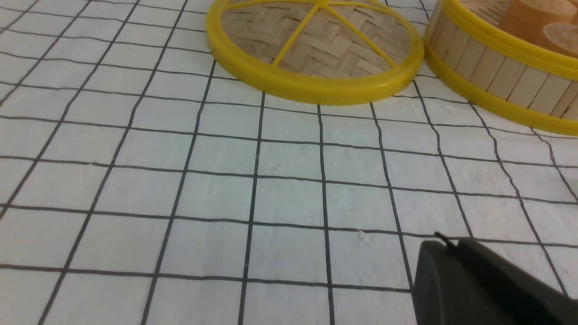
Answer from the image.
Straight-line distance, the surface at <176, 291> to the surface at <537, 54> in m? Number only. 0.327
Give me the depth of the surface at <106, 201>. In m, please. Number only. 0.254
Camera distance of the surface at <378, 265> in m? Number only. 0.246
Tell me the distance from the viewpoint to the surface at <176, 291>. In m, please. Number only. 0.218
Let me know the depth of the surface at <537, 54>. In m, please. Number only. 0.333
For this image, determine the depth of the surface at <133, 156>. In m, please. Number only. 0.283
